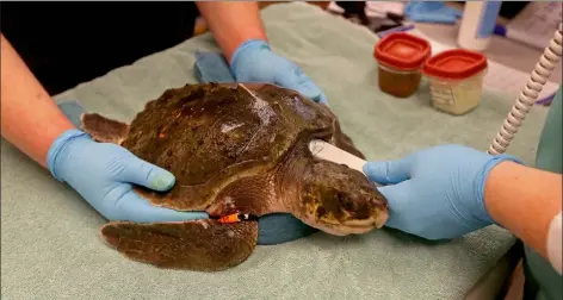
> Give me the depth of the sea turtle at column 236, row 172. Measure in centimeters.
96.5 centimetres.
> Quick question, how long is the red cup lid at column 455, row 63? Measure in centimeters.
9.3 centimetres.
> Find the depth of the red cup lid at column 455, row 63. Measure in centimeters.
122.7 centimetres.
